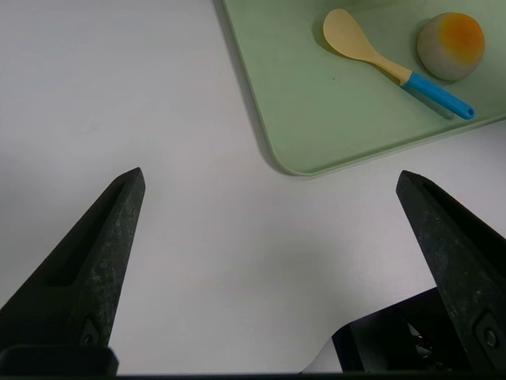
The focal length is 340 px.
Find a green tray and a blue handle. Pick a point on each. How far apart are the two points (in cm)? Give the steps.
Green tray: pixel (341, 117), depth ≈ 33.3 cm
Blue handle: pixel (418, 83), depth ≈ 33.4 cm
Difference in the image plane ≈ 8.4 cm
Depth difference = 33.4 − 33.3 = 0.1 cm
Straight-line distance = √(difference in the image plane² + depth difference²) = √(8.4² + 0.1²) = 8.4 cm
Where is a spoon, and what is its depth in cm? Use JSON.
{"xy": [343, 35], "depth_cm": 33.4}
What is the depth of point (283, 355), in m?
0.302
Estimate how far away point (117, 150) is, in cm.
29.8
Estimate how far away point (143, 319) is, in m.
0.287
